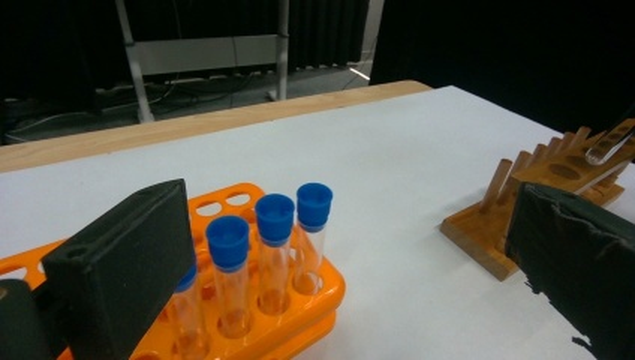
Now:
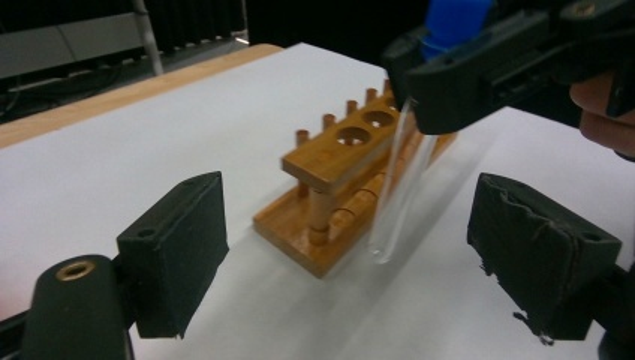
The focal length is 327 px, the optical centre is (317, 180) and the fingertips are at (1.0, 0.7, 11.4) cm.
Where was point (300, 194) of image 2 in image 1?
[482, 210]
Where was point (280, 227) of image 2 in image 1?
[469, 232]
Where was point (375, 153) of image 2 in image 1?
[583, 189]
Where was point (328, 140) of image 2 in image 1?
[543, 170]
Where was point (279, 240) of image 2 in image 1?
[466, 242]
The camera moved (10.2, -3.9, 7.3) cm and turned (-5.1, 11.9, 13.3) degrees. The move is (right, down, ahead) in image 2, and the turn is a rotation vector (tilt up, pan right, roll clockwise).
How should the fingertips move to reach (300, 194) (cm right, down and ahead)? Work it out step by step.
Match in image 1: (482, 210)
Lens distortion: small
With the camera's turn undone = (482, 210) rotated by (5.1, -11.9, -13.3) degrees = (403, 152)
Shift in x = 403 - 300 = 103 px
Pixels from centre = 403 - 317 = 86 px
Depth = (focal length * move right - pixels from centre * move ahead) / shift = (327 * 10.2 - 86 * 7.3) / 103 = (3335.4 - 627.8) / 103 = 2707.6 / 103 = 26.3 cm
Right of the camera = (x - centre x) * depth / focal length = (300 - 317) * 26.3 / 327 = -1.4 cm
Down from the camera = (y - centre y) * depth / focal length = (194 - 180) * 26.3 / 327 = 1.1 cm
From the fingertips = (right, down, depth) - fingertips = (-1.4, 1.1, 26.3) - (1.0, 0.7, 11.4) = (-2.4, 0.4, 14.9) cm
Is that point where the fingertips would close? no
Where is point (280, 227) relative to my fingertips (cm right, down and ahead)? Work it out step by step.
Match in image 1: (469, 232)
Lens distortion: small
With the camera's turn undone = (469, 232) rotated by (5.1, -11.9, -13.3) degrees = (396, 174)
Shift in x = 396 - 280 = 116 px
Pixels from centre = 396 - 317 = 79 px
Depth = (focal length * move right - pixels from centre * move ahead) / shift = (327 * 10.2 - 79 * 7.3) / 116 = (3335.4 - 576.7) / 116 = 2758.7 / 116 = 23.8 cm
Right of the camera = (x - centre x) * depth / focal length = (280 - 317) * 23.8 / 327 = -2.7 cm
Down from the camera = (y - centre y) * depth / focal length = (227 - 180) * 23.8 / 327 = 3.4 cm
From the fingertips = (right, down, depth) - fingertips = (-2.7, 3.4, 23.8) - (1.0, 0.7, 11.4) = (-3.7, 2.7, 12.4) cm
Is that point where the fingertips would close? no
